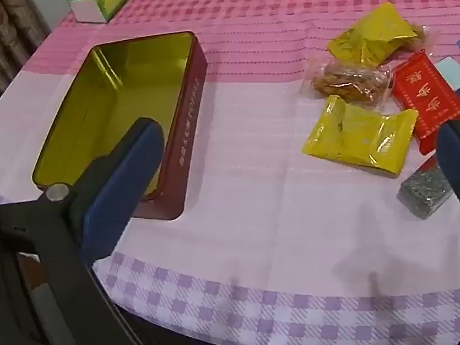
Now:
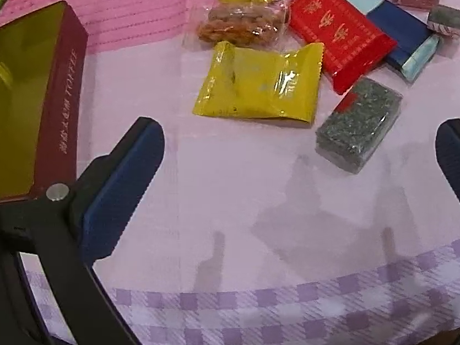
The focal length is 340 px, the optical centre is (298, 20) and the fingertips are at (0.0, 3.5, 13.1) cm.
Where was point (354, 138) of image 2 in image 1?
[430, 192]
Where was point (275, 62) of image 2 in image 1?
[377, 121]
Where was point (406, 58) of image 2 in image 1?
out of view
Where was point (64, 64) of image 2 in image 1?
[189, 90]
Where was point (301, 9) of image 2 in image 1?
[404, 78]
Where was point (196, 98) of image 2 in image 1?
[306, 139]
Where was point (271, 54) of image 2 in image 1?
[374, 114]
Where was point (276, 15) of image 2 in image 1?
[383, 80]
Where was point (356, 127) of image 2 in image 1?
[432, 184]
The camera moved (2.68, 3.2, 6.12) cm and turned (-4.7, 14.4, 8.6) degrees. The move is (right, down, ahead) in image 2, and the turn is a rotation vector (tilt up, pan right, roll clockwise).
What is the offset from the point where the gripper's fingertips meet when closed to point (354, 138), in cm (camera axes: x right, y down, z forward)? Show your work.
Same point in image 1: (430, 192)
Lens distortion: too large to triangulate
Depth ≈ 21.5 cm
Right of the camera ≈ 3.8 cm
Down from the camera ≈ 7.9 cm
From the fingertips = (right, down, depth) − fingertips = (3.8, 7.9, 21.5) − (0.0, 3.5, 13.1) = (3.8, 4.4, 8.4) cm
Between the fingers? no
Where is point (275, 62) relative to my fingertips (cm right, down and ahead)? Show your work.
Same point in image 1: (377, 121)
Lens distortion: too large to triangulate
Depth ≈ 27.1 cm
Right of the camera = (x − centre x) × depth ÷ focal length = (275 − 298) × 27.1 ÷ 340 = -1.8 cm
Down from the camera = (y − centre y) × depth ÷ focal length = (62 − 20) × 27.1 ÷ 340 = 3.3 cm
From the fingertips = (right, down, depth) − fingertips = (-1.8, 3.3, 27.1) − (0.0, 3.5, 13.1) = (-1.8, -0.2, 14.0) cm
Between the fingers? no
